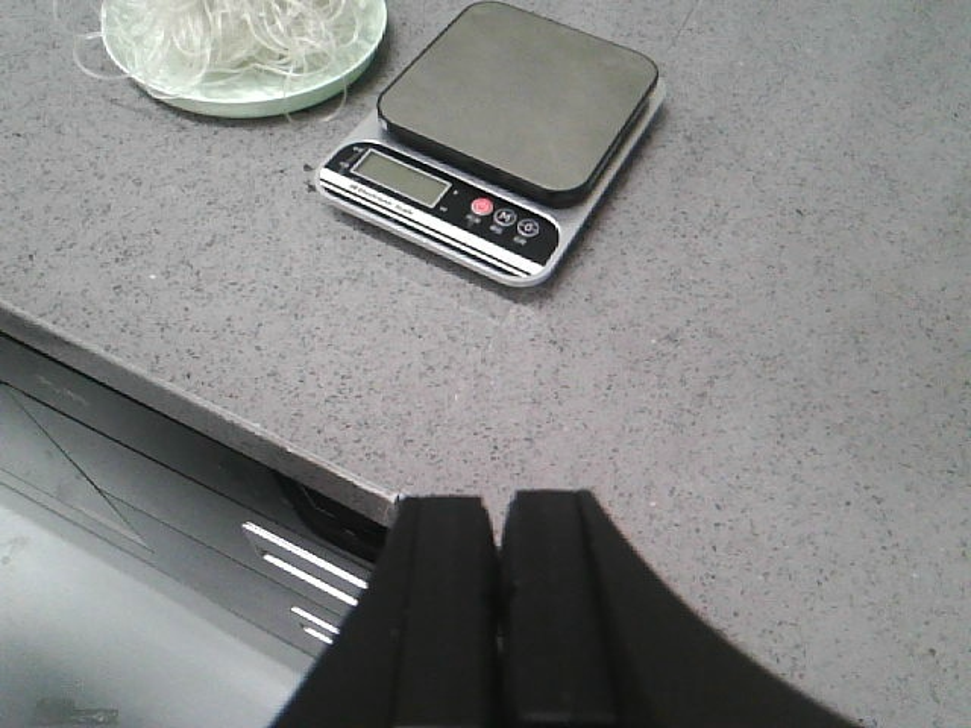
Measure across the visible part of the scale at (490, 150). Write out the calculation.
Physical size ~ 14.2 cm
Edge pixels: (401, 73), (599, 201)
Size in the image = sqrt((599 - 401)**2 + (201 - 73)**2) = 236 px
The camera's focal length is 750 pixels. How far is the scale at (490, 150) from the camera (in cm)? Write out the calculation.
Depth = focal length * physical size / size in the image = 750 * 14.2 / 236 = 45.1 cm
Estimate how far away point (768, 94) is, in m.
0.521
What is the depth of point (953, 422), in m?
0.380
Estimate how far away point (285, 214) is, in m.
0.430
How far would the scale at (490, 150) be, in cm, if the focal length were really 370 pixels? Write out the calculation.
Depth = focal length * physical size / size in the image = 370 * 14.2 / 236 = 22.3 cm
